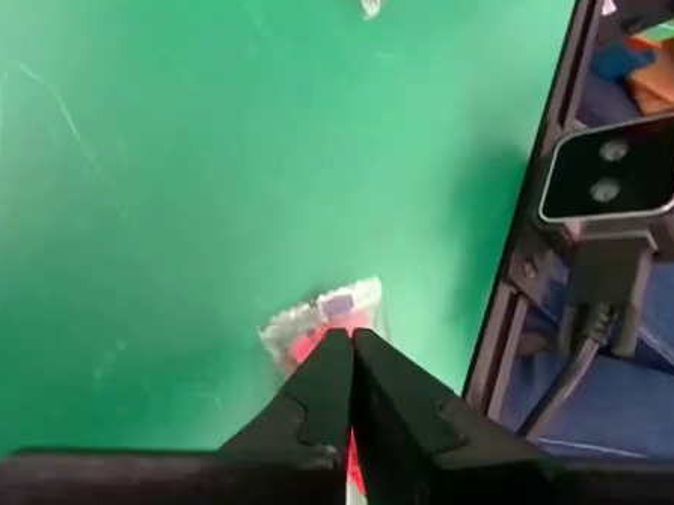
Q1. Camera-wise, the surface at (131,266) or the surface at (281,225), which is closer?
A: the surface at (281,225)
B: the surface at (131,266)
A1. B

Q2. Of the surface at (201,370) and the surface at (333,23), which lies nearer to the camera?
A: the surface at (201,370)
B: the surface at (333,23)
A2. A

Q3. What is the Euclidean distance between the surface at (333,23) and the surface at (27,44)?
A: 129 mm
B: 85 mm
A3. B

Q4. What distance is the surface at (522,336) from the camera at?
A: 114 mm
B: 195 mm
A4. B

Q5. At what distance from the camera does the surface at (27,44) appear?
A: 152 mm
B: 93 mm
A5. B

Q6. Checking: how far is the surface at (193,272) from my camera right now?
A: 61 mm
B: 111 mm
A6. B

